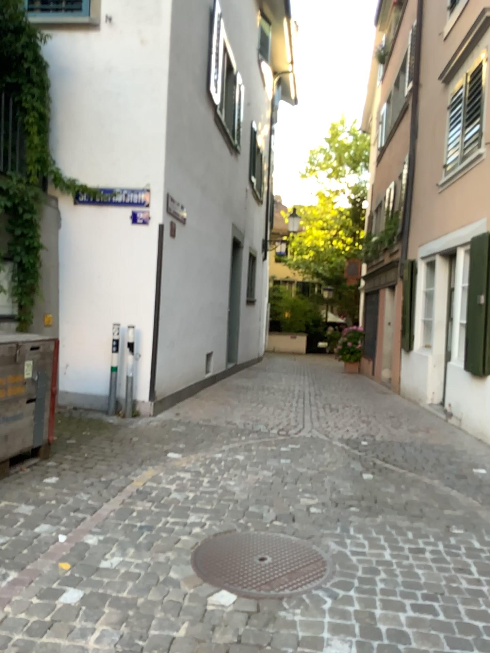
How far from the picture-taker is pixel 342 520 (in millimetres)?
3283

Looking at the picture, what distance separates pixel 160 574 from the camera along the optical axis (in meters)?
2.51

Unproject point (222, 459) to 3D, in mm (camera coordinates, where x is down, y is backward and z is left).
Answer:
(1166, -4488, 183)

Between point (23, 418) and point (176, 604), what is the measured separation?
212cm

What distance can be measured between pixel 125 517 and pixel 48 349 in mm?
1497

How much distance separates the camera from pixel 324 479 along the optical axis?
13.3ft

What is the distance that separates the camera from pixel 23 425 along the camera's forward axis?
3.87 metres

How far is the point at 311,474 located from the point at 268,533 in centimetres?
119

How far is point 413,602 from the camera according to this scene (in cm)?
236

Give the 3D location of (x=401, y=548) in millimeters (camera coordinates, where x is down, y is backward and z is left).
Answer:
(1238, -2906, -846)

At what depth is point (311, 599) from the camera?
2.36 meters

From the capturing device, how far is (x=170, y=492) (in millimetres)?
3611

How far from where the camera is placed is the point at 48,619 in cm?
211

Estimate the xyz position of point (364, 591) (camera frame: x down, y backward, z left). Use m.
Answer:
(1.24, -2.44, -0.55)

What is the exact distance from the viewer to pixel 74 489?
3553 millimetres
